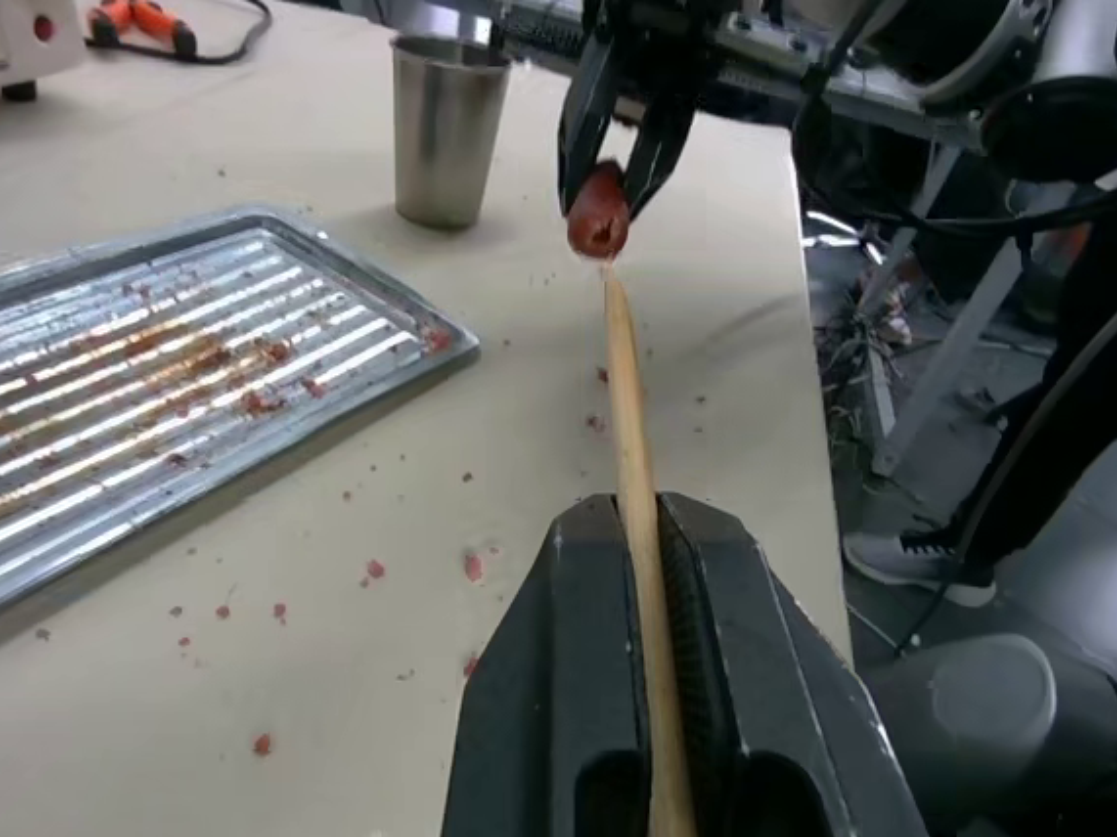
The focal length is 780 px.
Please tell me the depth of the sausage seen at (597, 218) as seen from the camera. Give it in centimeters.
24.3 centimeters.
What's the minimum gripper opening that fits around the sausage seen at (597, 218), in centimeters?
2.0 centimeters.
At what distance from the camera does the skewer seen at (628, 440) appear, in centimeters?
10.9 centimeters.
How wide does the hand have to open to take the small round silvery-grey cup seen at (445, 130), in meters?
0.054 meters.
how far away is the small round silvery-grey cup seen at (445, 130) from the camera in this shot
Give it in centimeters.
39.8 centimeters.
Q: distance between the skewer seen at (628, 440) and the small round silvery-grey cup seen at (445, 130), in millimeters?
346 millimeters.
